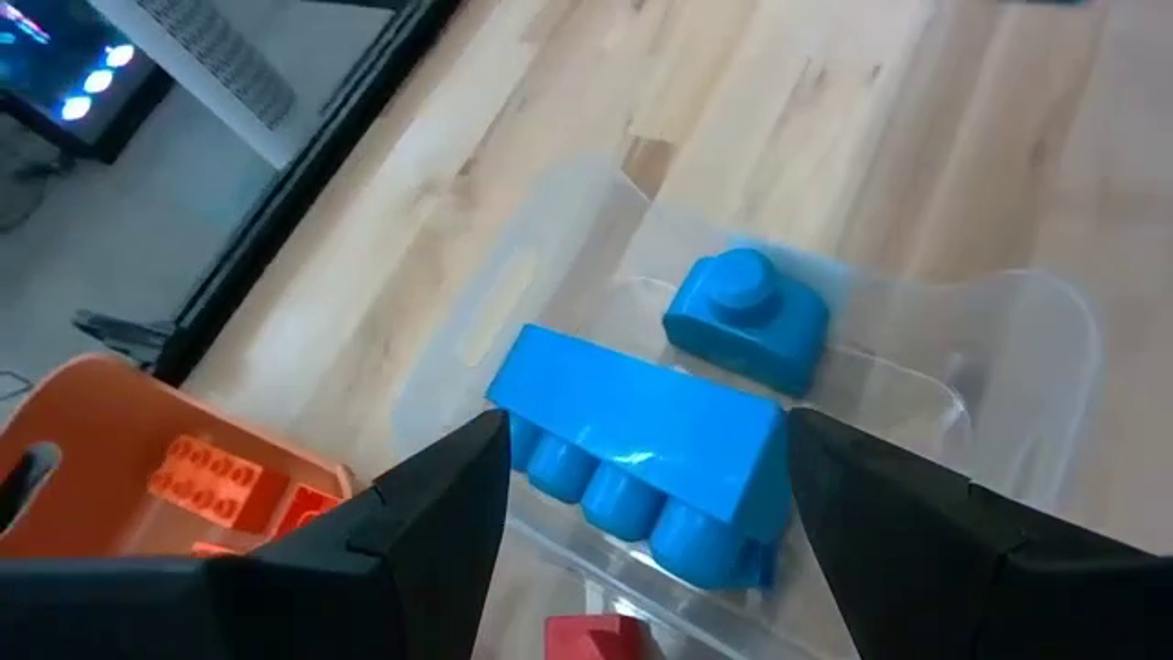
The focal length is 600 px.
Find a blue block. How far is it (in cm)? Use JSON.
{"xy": [746, 318], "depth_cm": 22.7}
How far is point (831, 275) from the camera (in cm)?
23.1
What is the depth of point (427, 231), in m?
0.360
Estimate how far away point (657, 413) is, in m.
0.197
